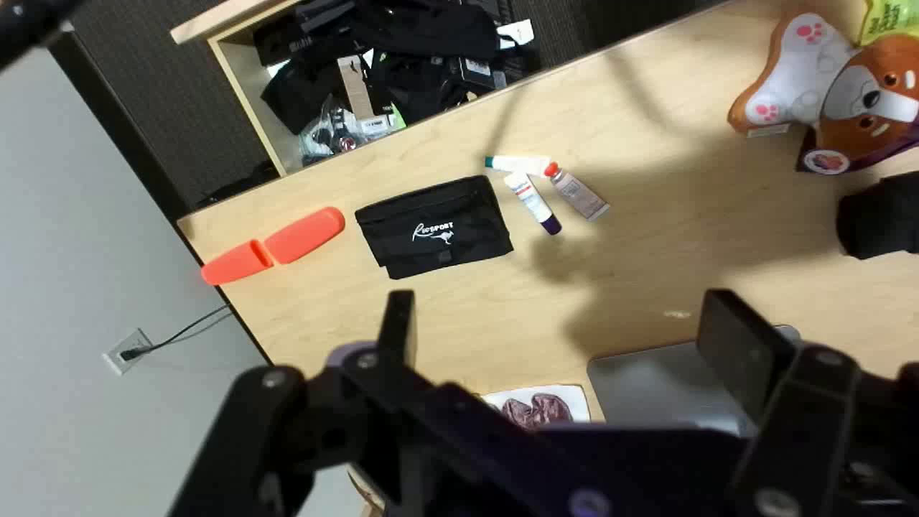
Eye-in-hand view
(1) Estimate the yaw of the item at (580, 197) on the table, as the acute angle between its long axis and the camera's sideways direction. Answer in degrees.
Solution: 45
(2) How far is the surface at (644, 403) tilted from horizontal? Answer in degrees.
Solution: 3
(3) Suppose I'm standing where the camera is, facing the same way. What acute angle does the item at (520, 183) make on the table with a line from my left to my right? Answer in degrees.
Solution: 46
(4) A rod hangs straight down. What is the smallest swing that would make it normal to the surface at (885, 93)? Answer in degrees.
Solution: 29
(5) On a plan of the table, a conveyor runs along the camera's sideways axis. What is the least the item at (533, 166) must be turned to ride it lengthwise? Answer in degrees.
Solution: 1
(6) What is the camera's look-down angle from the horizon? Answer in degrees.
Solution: 58
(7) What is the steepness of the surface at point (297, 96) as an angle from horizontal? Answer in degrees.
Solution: 8
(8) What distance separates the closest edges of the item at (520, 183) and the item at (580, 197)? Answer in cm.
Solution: 1.8
